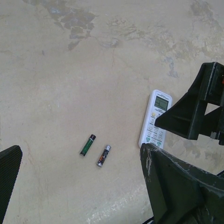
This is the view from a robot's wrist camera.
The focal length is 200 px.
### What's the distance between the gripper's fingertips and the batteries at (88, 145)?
8.5 in.

